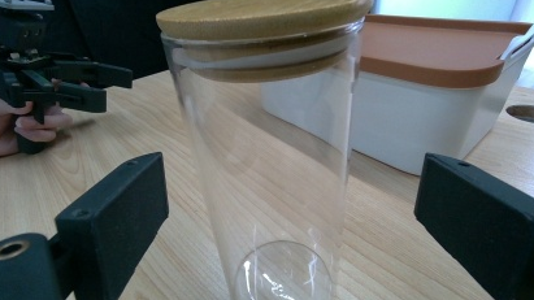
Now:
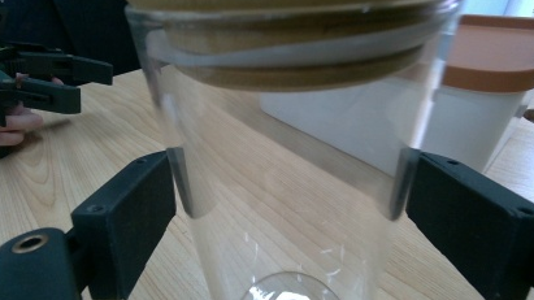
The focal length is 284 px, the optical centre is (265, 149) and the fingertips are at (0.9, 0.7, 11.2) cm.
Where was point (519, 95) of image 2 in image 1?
[478, 90]
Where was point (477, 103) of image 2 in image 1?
[445, 98]
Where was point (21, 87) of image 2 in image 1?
[58, 90]
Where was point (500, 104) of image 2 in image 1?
[464, 98]
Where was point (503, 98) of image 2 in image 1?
[466, 92]
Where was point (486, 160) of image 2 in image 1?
[459, 149]
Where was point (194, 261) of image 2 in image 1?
[203, 233]
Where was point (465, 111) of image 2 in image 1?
[436, 105]
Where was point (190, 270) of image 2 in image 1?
[200, 240]
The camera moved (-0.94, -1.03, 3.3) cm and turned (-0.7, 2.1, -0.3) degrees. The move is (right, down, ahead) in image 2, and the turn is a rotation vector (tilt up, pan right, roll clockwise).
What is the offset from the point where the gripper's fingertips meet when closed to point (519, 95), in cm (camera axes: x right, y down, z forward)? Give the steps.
In image 1: (478, 90)
Lens distortion: small
With the camera's turn undone = (478, 90) rotated by (0.7, -2.1, 0.3) degrees = (463, 89)
Parallax in x = 463 - 519 = -56 px
Pixels from centre = 463 - 265 = 198 px
Depth = (focal length * move right - pixels from centre * move ahead) / parallax = (284 * (-0.94) - 198 * 3.3) / (-56) = (-266.96 - 653.4) / (-56) = -920.36 / (-56) = 16.4 cm
Right of the camera = (x - centre x) * depth / focal length = (519 - 265) * 16.4 / 284 = 14.7 cm
Down from the camera = (y - centre y) * depth / focal length = (95 - 149) * 16.4 / 284 = -3.1 cm
Offset = (right, down, depth) - fingertips = (14.7, -3.1, 16.4) - (0.9, 0.7, 11.2) = (13.8, -3.8, 5.2) cm
Is that point where the fingertips would close? no
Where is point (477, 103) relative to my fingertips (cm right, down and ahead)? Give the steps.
In image 1: (445, 98)
Lens distortion: small
With the camera's turn undone = (445, 98) rotated by (0.7, -2.1, 0.3) degrees = (431, 96)
Parallax in x = 431 - 477 = -46 px
Pixels from centre = 431 - 265 = 166 px
Depth = (focal length * move right - pixels from centre * move ahead) / parallax = (284 * (-0.94) - 166 * 3.3) / (-46) = (-266.96 - 547.8) / (-46) = -814.76 / (-46) = 17.7 cm
Right of the camera ~ 13.4 cm
Down from the camera ~ -2.9 cm
Offset = (right, down, depth) - fingertips = (13.4, -2.9, 17.7) - (0.9, 0.7, 11.2) = (12.5, -3.6, 6.5) cm
Is that point where the fingertips would close? no
